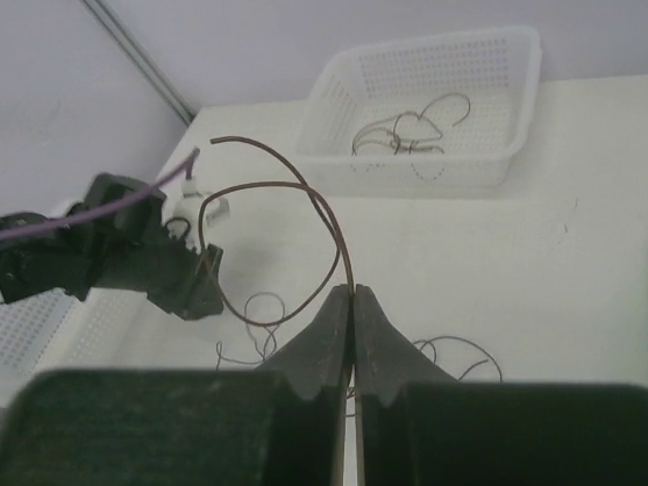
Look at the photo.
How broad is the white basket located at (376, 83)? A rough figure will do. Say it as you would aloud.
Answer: Three hundred forty-six millimetres
